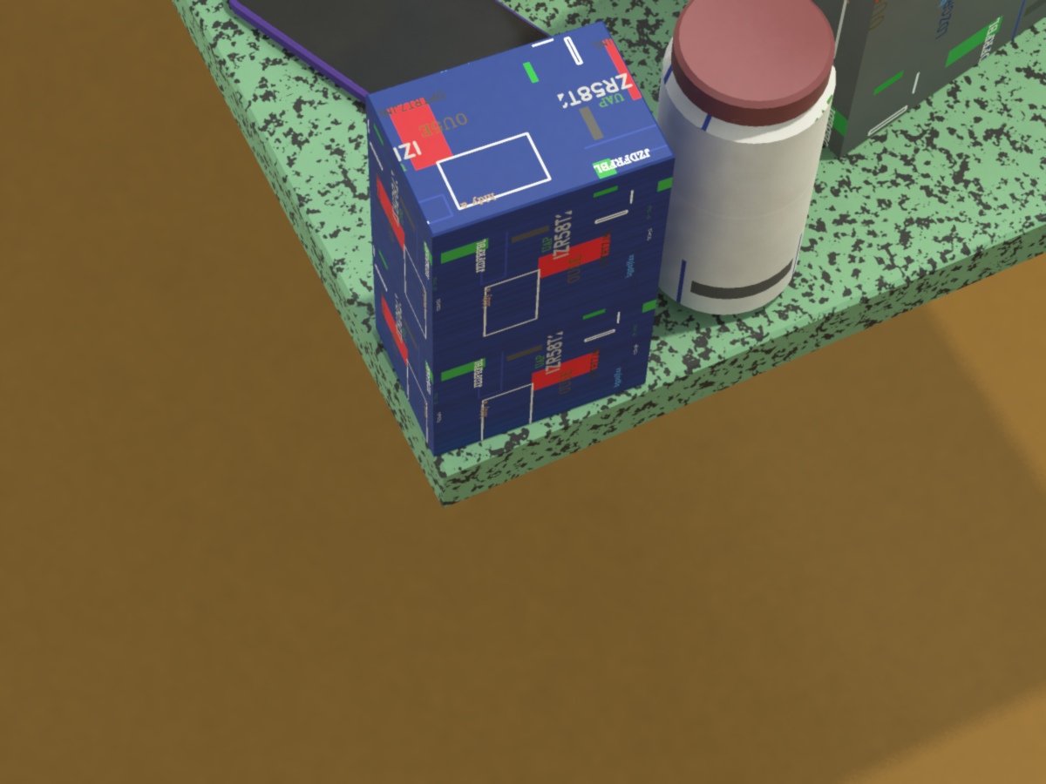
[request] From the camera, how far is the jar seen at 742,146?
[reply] Roughly 96 cm from the viewpoint.
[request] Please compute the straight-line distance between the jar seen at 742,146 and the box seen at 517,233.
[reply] Straight line: 10 cm.
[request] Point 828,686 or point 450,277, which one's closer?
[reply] It looks like point 450,277 is nearer.
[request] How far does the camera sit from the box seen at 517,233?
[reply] About 92 cm.
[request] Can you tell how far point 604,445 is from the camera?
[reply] I'd say 194 cm.
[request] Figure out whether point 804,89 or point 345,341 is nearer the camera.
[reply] Point 804,89, I think.
